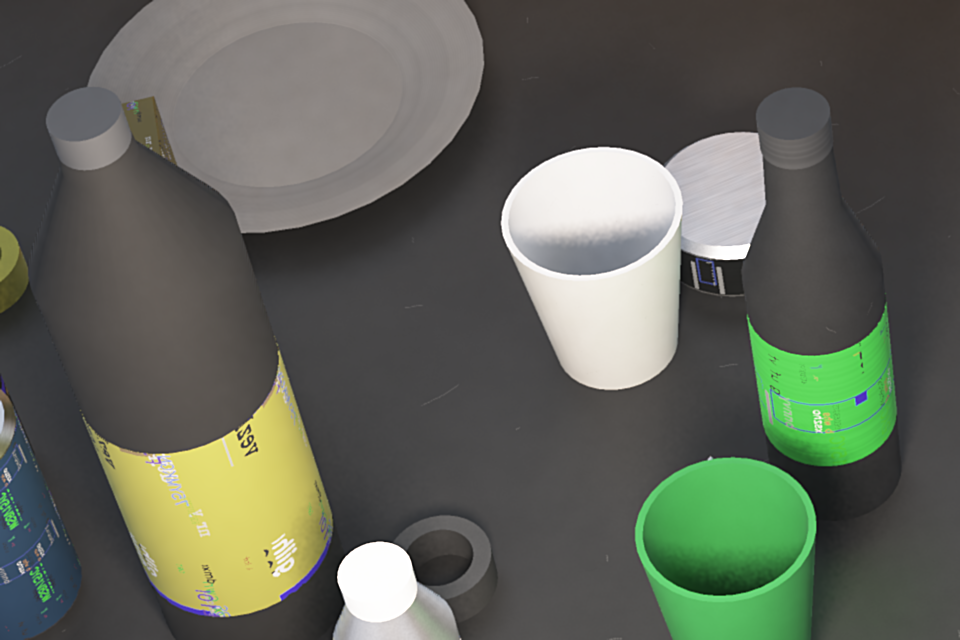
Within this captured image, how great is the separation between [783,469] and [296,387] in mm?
257

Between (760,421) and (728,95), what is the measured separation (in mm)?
220

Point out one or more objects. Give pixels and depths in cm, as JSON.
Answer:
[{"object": "bottle", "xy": [819, 320], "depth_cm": 128.1}]

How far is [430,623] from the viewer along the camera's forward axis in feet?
4.073

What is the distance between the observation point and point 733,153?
149.8 cm

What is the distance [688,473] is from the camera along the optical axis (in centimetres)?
128.4

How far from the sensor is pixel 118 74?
1.639 m

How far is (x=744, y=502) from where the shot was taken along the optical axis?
51.08 inches

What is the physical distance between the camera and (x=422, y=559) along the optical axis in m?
1.402

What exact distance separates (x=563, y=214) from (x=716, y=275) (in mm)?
81

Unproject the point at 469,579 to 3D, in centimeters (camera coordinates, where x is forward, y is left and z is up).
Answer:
(137.0, 0.5, -11.7)

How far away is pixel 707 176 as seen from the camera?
1.490m

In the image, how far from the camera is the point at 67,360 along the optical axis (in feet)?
4.088

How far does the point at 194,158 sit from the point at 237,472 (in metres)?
0.353

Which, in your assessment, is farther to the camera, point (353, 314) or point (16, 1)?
point (16, 1)

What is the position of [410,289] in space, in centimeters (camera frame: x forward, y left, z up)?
(152.1, 3.5, 1.5)

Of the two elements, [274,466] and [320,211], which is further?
[320,211]
